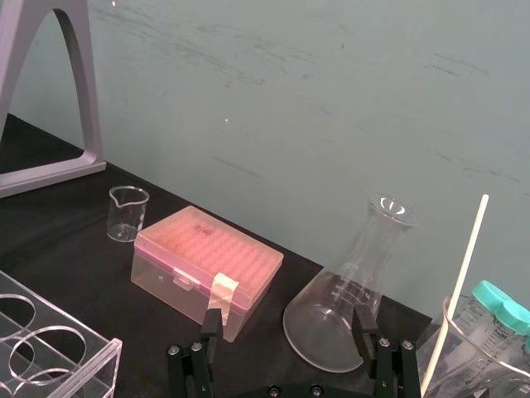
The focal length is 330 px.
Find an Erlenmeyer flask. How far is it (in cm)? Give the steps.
Pixel: (317, 317)
Edge pixels: (312, 364), (377, 195)
Apparent size = sqrt((377 - 312)**2 + (364 - 195)**2) = 181 px
Actual size ~ 15.7 cm
Depth = focal length * actual size / apparent size = 330 * 15.7 / 181 = 28.6 cm
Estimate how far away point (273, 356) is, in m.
0.283
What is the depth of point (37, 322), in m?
0.169
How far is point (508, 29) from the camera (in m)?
0.490
